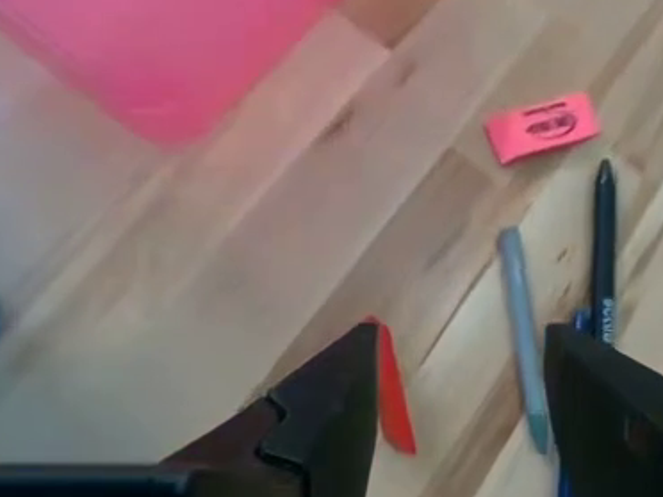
If one sentence says the red eraser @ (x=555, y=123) is not left of centre and another says the red eraser is not right of centre, which sentence is wrong, the second or the first?
the second

Bucketing x into two bins where bin 0 is the right half, which does the red eraser fall in, column 1 or column 0?
column 0

